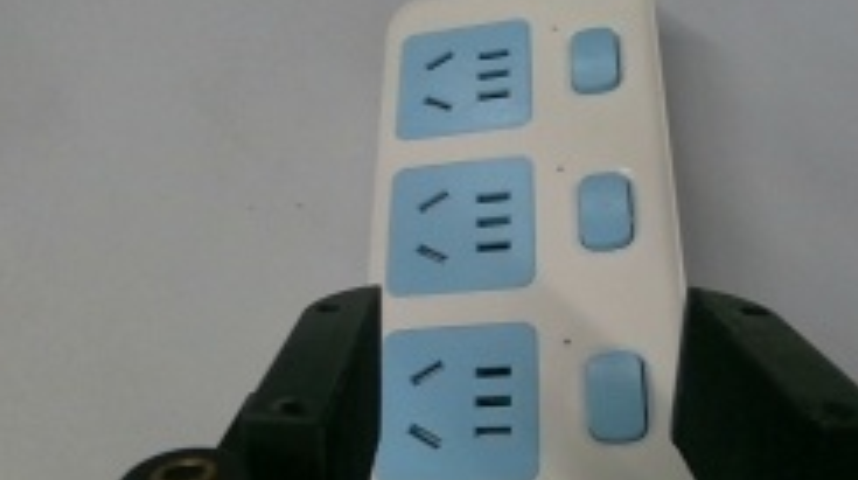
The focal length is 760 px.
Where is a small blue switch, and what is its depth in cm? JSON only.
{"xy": [618, 366], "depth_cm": 15.2}
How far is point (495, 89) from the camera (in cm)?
18.8
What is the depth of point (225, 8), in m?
0.267
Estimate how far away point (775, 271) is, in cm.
18.2
